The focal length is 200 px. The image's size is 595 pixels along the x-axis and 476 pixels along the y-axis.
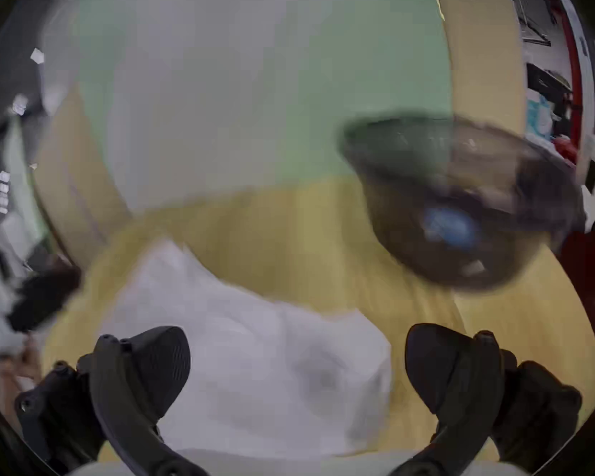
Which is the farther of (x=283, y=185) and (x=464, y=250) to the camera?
(x=283, y=185)

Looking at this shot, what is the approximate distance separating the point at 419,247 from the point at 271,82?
1.461ft

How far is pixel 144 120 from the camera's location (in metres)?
0.423

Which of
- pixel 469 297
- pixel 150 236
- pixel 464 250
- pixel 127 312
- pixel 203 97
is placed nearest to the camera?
pixel 464 250

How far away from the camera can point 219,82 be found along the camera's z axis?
371mm

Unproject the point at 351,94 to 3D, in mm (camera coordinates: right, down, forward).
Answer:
(123, -323, 375)

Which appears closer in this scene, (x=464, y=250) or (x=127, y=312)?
(x=464, y=250)

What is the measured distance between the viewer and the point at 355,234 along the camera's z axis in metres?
0.320

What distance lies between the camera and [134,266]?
1.350ft

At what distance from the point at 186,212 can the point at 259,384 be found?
1.746 ft

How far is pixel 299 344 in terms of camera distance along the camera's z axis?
0.208 meters

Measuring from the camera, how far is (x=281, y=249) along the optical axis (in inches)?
13.31

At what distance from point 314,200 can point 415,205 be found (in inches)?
10.77

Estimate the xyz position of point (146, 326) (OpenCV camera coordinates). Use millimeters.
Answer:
(-248, 149, 257)

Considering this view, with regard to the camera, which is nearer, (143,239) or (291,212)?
(291,212)

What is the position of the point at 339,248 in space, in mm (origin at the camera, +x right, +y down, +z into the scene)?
(64, 16, 308)

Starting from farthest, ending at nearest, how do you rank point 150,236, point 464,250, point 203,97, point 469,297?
point 150,236 → point 203,97 → point 469,297 → point 464,250

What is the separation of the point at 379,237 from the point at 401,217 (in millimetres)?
92

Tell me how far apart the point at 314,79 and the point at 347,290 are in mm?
433

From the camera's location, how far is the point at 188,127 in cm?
44.6

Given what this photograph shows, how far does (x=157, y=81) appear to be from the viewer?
0.351 m

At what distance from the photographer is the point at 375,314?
0.707 feet

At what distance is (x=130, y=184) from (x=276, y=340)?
753mm
